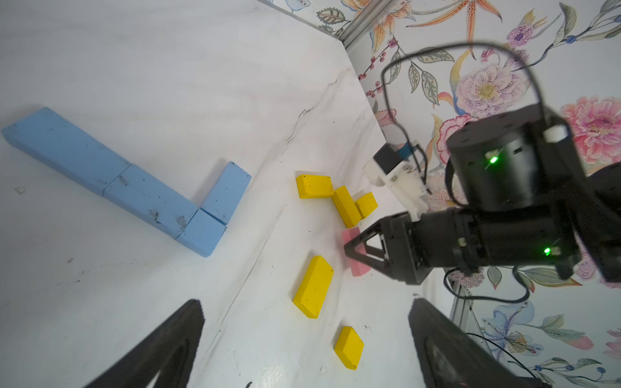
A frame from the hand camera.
sensor-to-blue blocks seen at (108, 178) distance ... 16.2 centimetres.
the point at (333, 60) camera depth ... 53.6 centimetres.
Euclidean the blue blocks seen at (108, 178)–the point at (289, 85) ... 29.5 centimetres.
est. distance the point at (285, 85) to the point at (216, 351) ... 35.1 centimetres.
distance from the point at (289, 71) to the yellow blocks seen at (312, 285) ... 33.5 centimetres.
the yellow blocks seen at (312, 285) depth ... 25.2 centimetres.
